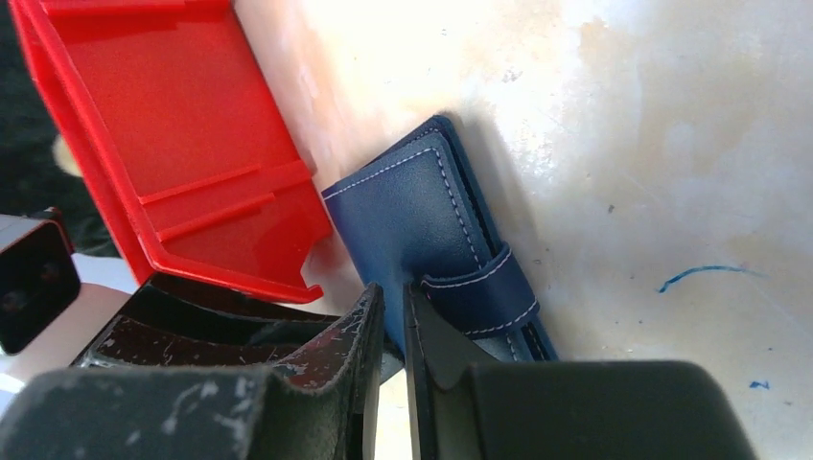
[request] Determine if the red plastic bin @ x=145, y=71 is positioned left of the end effector. Reply YES or NO.
[reply] YES
